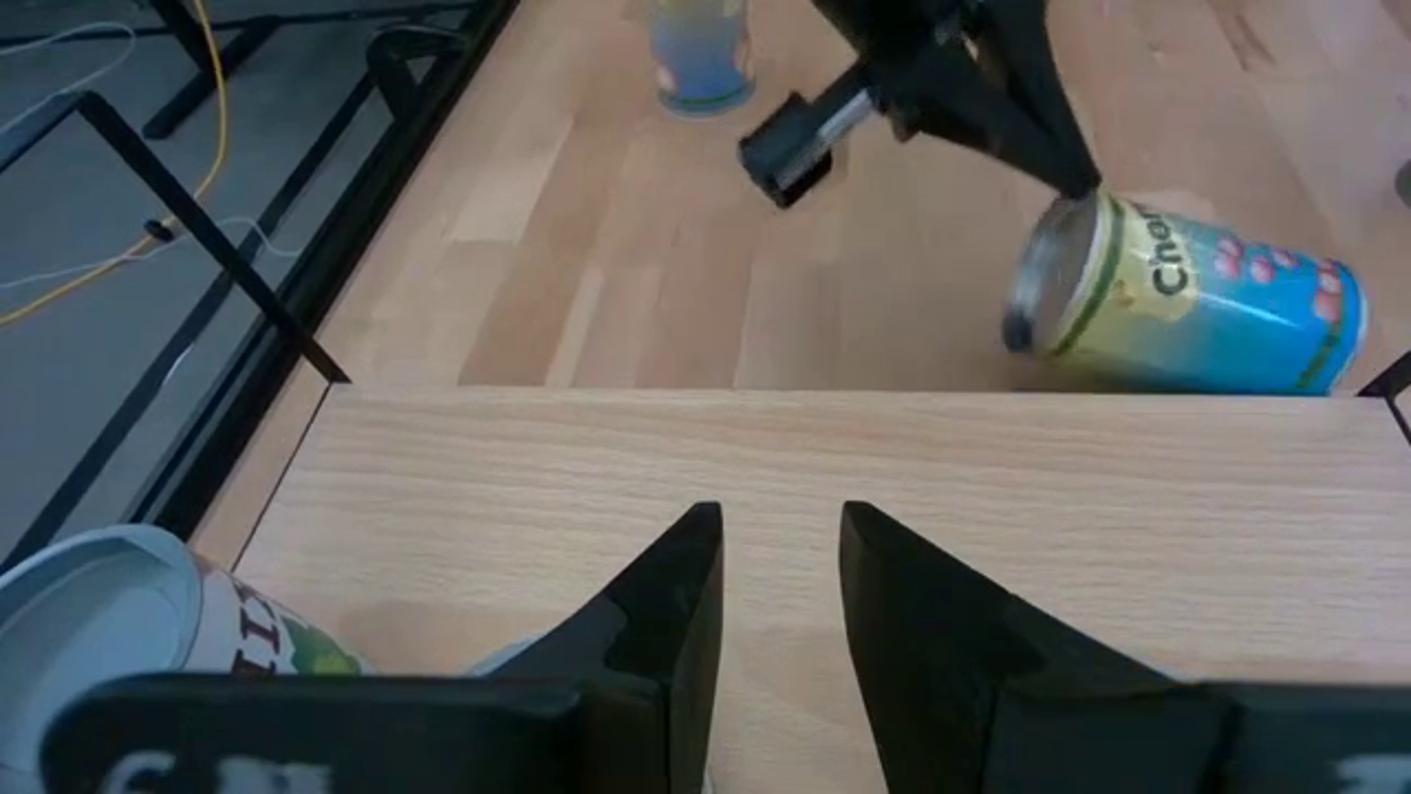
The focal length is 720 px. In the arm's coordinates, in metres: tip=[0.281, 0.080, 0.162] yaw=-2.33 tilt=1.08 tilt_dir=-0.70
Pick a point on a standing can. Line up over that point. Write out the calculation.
Standing can: at (133, 629)
Going straight down, the gripper lands at: (802, 755)
Error right in the image: about -0.152 m
Error up in the image: about 0.012 m
Image right, in the arm's axes = (cos(yaw), sin(yaw)) = (cos(-2.33), sin(-2.33)) = (-0.688, -0.725)
Image up, in the arm's axes = (-sin(yaw), cos(yaw)) = (0.725, -0.688)
Move = error right * image right + error up * image up = -0.152 * (-0.688, -0.725) + 0.012 * (0.725, -0.688) = (0.113, 0.102) m
New position = tip + move = (0.281, 0.080) + (0.113, 0.102) = (0.394, 0.182) m
Distance to move = sqrt(0.113^2 + 0.102^2) = 0.152 m
Lined up to begin with (within 0.02 m)? 0.152 >= 0.02, so no
